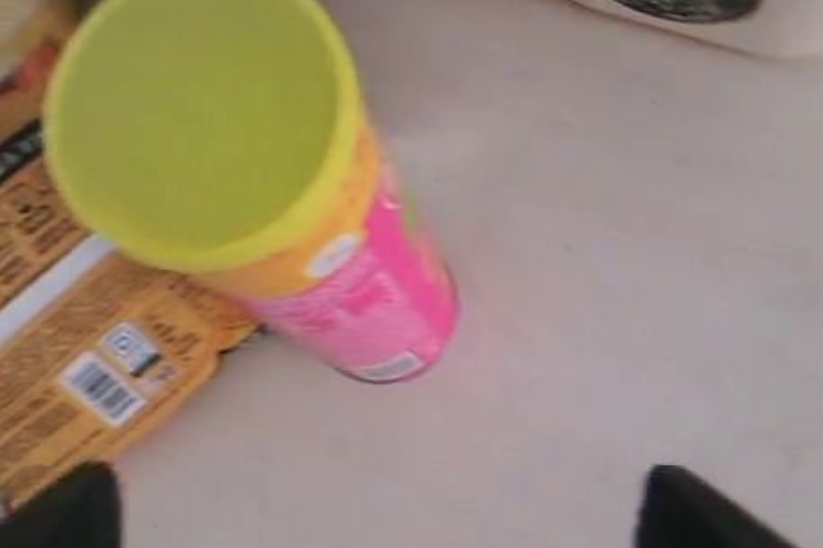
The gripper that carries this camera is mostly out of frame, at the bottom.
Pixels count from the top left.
finger-to-pink canister at pixel [283, 202] gap ... 9cm
